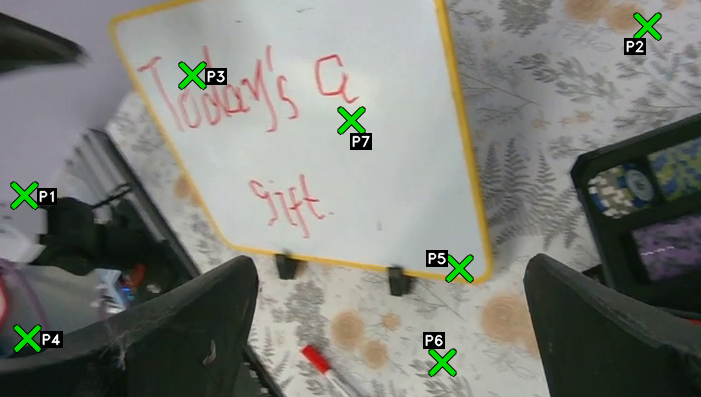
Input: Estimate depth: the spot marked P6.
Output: 43.9 centimetres
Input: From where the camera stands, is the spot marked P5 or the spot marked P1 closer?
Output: the spot marked P5
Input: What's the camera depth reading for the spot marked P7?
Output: 38.0 centimetres
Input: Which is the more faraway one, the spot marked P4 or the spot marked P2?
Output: the spot marked P4
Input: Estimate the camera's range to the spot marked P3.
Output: 44.8 centimetres
